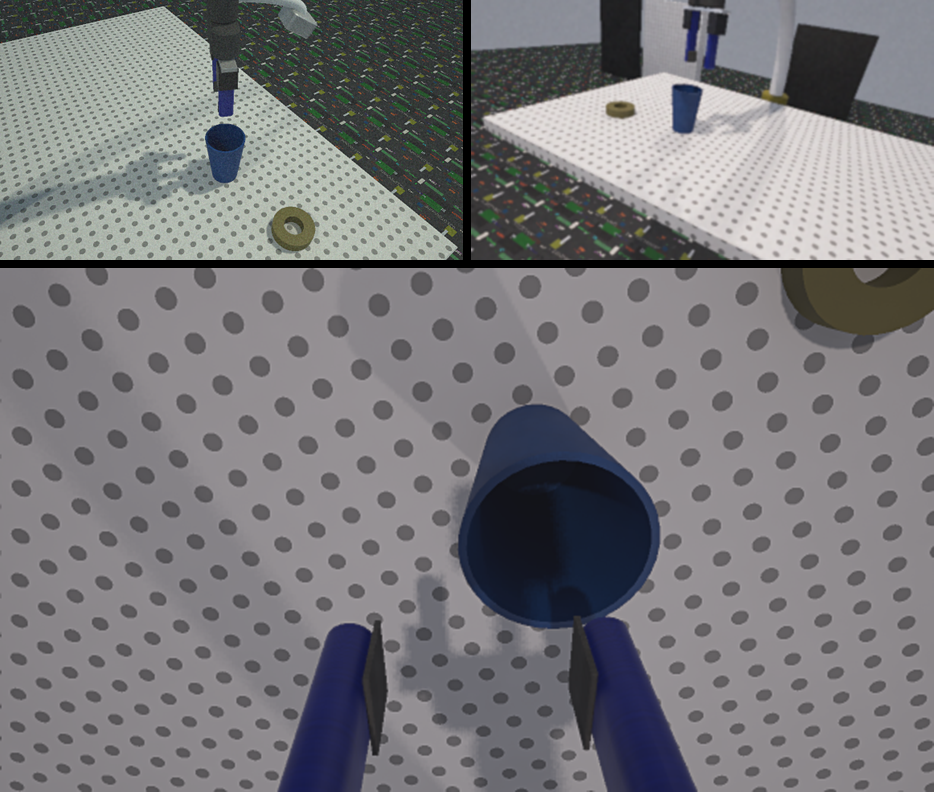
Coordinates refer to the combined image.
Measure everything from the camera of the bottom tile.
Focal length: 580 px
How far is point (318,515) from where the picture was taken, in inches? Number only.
12.0
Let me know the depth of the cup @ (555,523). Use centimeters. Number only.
26.9
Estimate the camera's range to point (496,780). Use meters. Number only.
0.395
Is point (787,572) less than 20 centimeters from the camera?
no
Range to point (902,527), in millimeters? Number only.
304
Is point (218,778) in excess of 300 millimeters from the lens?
yes
